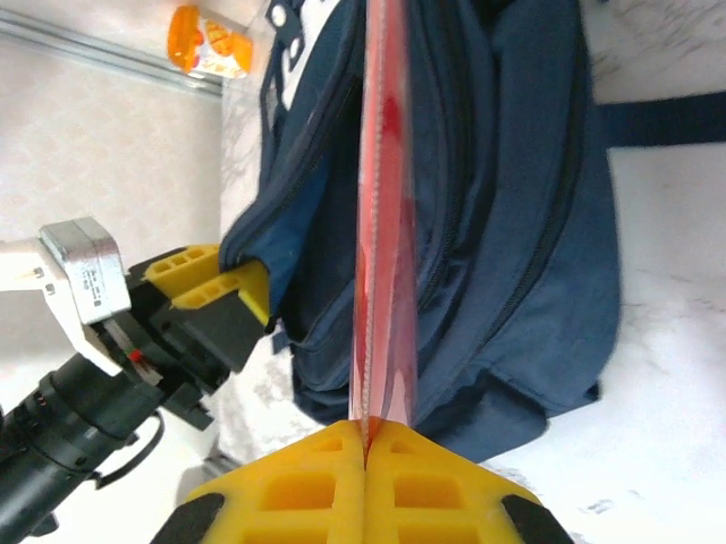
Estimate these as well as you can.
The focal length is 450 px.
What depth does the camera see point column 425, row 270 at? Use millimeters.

197

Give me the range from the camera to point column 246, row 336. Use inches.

10.5

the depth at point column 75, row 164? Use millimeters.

747

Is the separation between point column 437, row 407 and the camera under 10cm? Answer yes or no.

No

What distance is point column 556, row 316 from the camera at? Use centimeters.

21.0

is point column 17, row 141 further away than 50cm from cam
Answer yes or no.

Yes

